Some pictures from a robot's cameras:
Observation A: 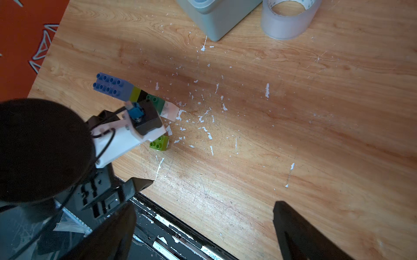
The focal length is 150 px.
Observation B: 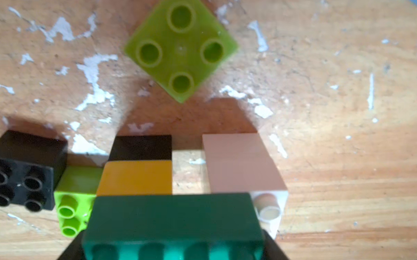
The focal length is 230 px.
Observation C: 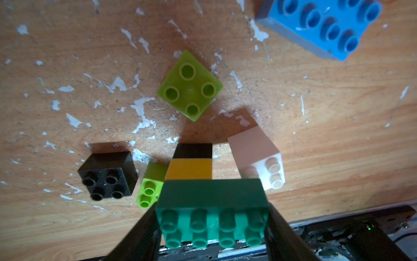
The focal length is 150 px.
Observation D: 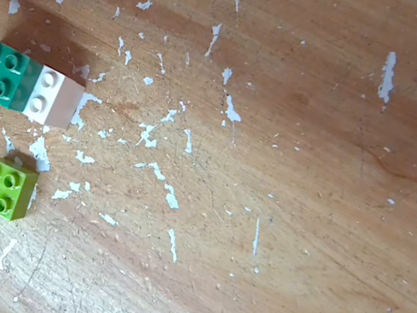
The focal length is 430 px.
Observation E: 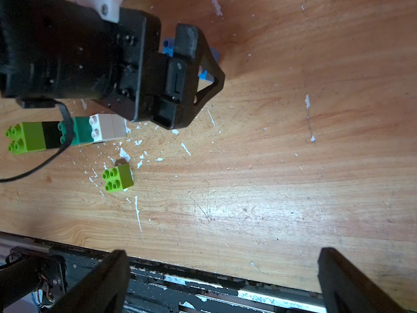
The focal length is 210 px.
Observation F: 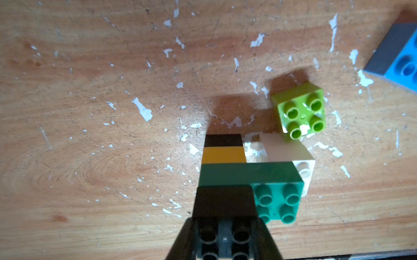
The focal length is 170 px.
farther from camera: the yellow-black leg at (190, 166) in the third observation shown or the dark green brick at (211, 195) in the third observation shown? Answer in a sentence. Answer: That would be the yellow-black leg.
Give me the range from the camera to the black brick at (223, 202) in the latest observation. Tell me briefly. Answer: Depth: 8.4 cm.
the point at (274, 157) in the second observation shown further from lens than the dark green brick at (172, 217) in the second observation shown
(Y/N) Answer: Y.
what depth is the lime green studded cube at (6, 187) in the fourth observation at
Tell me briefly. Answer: 26.6 cm from the camera.
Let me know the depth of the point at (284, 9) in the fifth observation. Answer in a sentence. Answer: Its depth is about 18.8 cm.
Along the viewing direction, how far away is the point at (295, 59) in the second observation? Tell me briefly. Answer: Approximately 11.3 cm.
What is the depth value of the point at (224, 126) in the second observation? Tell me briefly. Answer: 12.8 cm or so.
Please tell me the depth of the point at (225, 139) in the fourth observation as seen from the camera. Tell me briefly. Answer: Somewhere near 28.1 cm.
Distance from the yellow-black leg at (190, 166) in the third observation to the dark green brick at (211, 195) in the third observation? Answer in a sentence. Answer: That's roughly 3.9 cm.
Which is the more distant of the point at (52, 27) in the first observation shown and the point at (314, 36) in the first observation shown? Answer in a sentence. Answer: That's the point at (52, 27) in the first observation shown.
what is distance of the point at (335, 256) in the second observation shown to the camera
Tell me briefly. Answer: 21.8 cm, roughly.
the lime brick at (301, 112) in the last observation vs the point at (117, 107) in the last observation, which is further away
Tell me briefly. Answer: the point at (117, 107) in the last observation
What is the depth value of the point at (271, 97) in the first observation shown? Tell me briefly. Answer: Somewhere near 28.8 cm.
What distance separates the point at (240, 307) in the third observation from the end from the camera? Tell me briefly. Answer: Somewhere near 27.8 cm.
